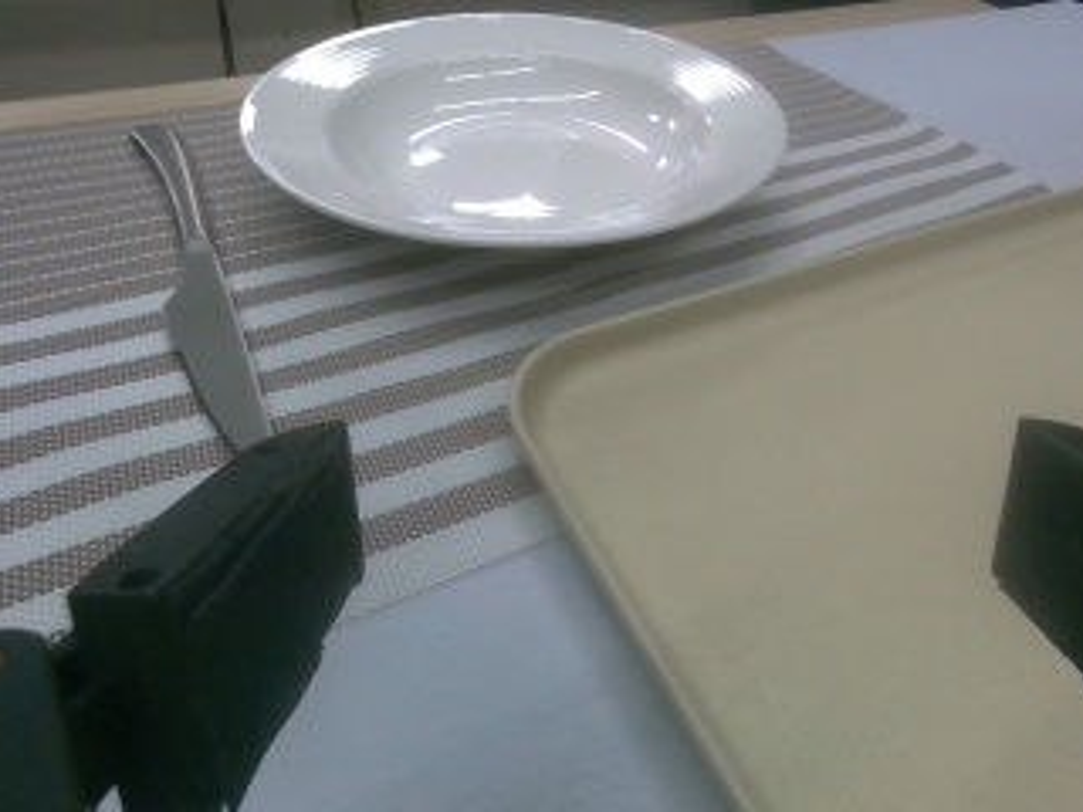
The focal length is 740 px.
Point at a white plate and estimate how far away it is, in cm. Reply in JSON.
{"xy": [468, 126], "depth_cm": 33.1}
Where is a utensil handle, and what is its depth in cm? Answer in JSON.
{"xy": [153, 137], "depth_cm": 31.6}
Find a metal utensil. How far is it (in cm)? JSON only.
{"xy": [204, 329], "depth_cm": 23.0}
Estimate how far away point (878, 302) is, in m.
0.263
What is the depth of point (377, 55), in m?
0.326
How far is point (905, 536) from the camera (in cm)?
19.4
